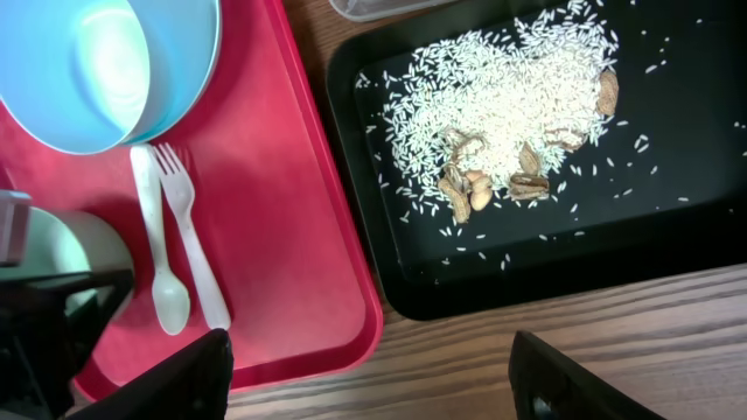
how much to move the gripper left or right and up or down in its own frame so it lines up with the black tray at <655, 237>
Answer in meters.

In the tool frame, pointing the fingers straight at the black tray at <655, 237> calls for a shift of 0.193 m to the right and 0.052 m down.

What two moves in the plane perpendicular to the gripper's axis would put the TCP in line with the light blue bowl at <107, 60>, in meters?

To center the light blue bowl at <107, 60> on the tool axis, the gripper moves 0.203 m to the left and 0.056 m up.

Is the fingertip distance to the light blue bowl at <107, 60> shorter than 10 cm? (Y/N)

N.

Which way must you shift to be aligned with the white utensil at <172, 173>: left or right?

Should be left.

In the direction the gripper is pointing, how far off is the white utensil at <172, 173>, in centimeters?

About 20.7 cm along the axis.

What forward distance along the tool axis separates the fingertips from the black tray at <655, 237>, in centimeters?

15.4 cm along the approach axis.

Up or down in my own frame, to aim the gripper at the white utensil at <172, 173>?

In the tool frame, the vertical direction toward the white utensil at <172, 173> is down.

